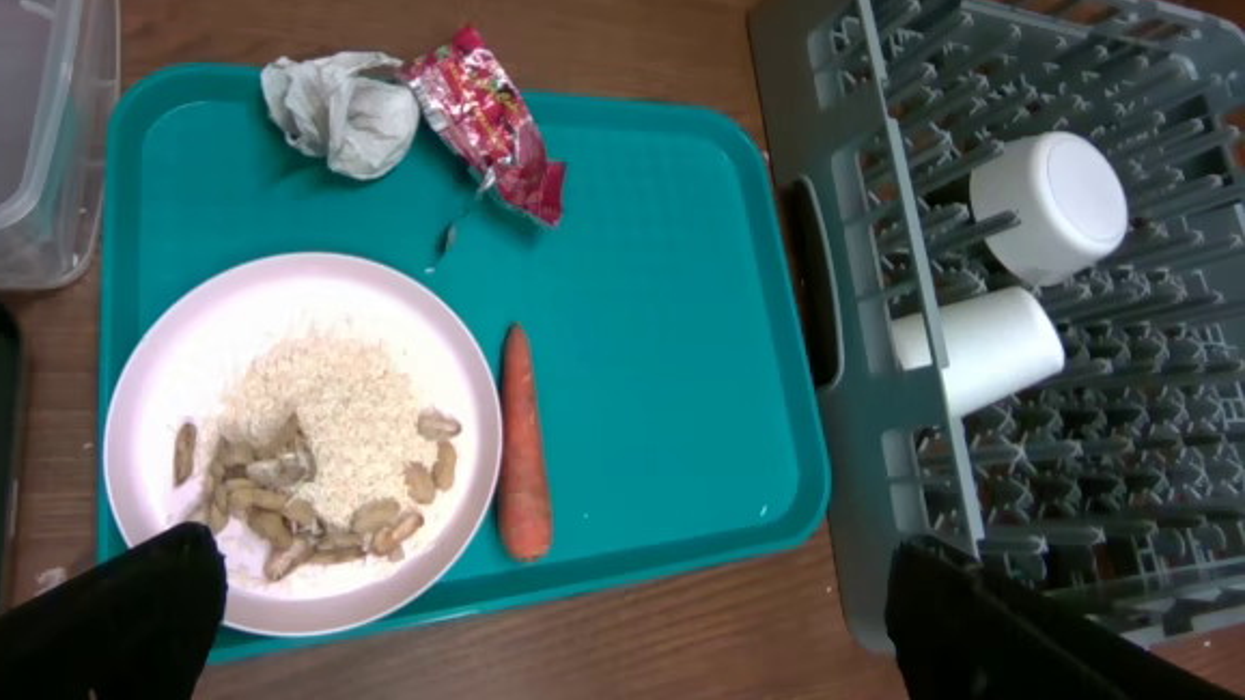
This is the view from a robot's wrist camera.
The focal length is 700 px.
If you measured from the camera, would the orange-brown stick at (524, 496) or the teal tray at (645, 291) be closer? the orange-brown stick
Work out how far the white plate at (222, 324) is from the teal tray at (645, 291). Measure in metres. 0.252 m
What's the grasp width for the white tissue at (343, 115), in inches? 3.0 in
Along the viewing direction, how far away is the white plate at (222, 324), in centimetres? 35.0 cm
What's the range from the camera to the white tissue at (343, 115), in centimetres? 35.9 cm
